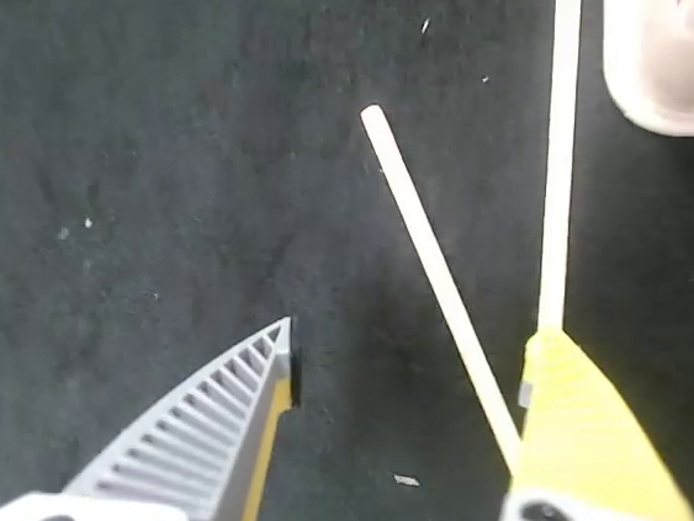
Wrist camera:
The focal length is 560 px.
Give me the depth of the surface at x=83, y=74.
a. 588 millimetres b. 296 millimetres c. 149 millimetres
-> c
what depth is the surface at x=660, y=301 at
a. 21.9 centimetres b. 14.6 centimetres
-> b
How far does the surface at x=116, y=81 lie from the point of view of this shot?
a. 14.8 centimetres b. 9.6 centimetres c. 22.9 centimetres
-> a
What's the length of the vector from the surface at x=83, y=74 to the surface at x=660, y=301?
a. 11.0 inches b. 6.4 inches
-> b
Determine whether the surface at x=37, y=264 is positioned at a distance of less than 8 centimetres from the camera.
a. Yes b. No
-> b
